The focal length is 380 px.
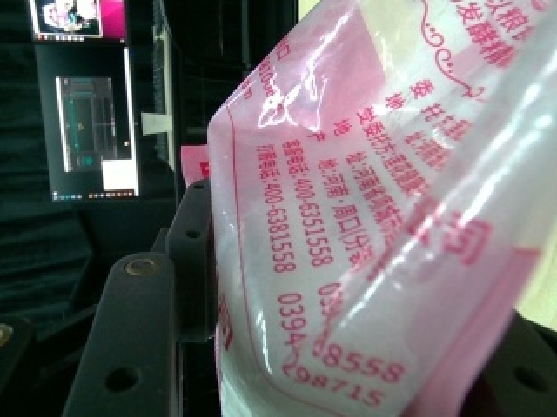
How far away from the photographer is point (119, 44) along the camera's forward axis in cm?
181.7

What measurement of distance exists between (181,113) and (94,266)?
1.188 metres

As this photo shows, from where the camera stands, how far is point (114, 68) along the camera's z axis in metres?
1.828

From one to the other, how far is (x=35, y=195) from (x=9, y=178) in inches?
7.01

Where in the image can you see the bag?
(371,216)

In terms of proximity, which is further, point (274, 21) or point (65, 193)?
point (65, 193)

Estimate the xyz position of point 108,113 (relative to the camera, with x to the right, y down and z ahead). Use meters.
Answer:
(-0.862, -0.482, 1.849)

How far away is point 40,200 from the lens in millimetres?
2234

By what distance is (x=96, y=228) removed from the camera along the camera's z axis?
1.986m

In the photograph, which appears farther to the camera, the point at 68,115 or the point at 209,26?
the point at 68,115

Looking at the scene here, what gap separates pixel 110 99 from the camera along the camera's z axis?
1843 millimetres

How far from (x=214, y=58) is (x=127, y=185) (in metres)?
0.914

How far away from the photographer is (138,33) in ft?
6.034

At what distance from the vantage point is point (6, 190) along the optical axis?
7.134ft

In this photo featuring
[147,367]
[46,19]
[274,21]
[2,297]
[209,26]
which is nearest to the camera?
[147,367]

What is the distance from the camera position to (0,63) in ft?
6.714

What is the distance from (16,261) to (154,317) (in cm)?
275.6

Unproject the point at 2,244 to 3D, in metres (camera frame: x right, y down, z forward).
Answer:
(-1.725, 0.224, 2.220)
